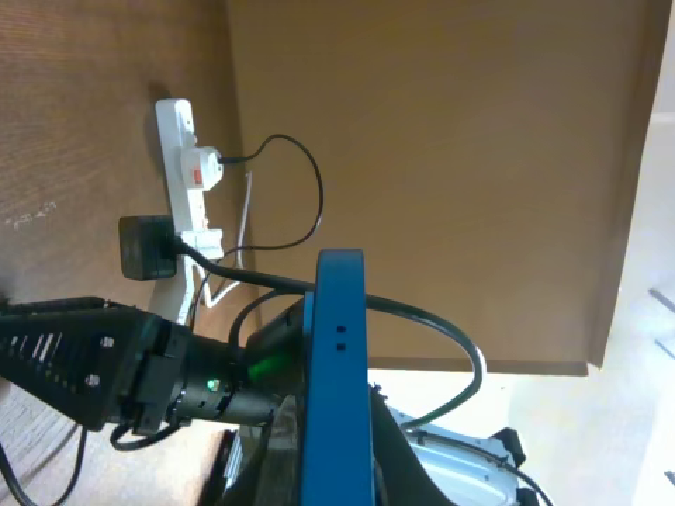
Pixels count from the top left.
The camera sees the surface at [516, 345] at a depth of 1050 mm.
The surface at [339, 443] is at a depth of 73 mm.
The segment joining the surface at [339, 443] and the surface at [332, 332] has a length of 24 mm.
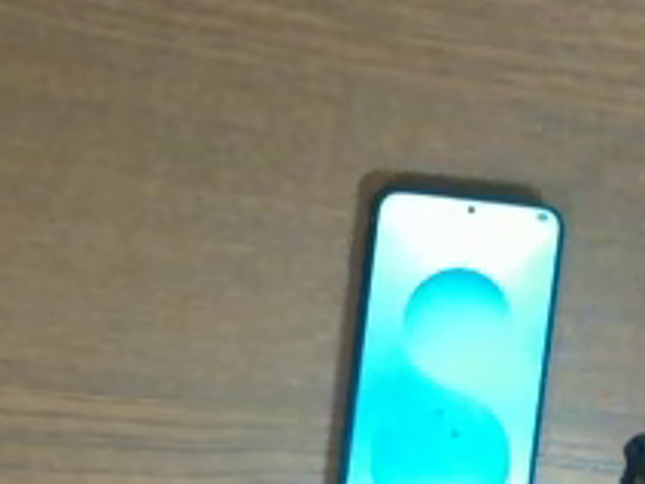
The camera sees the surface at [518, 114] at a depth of 409 mm.
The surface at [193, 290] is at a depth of 383 mm.
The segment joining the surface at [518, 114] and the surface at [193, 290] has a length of 147 mm.
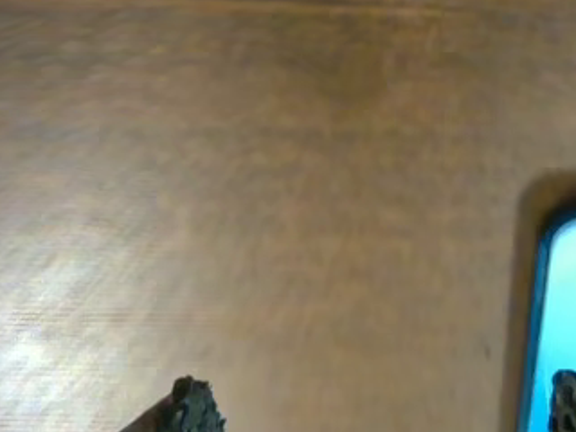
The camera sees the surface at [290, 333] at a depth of 152 mm.
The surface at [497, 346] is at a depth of 143 mm.
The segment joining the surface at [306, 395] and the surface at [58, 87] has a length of 97 mm.
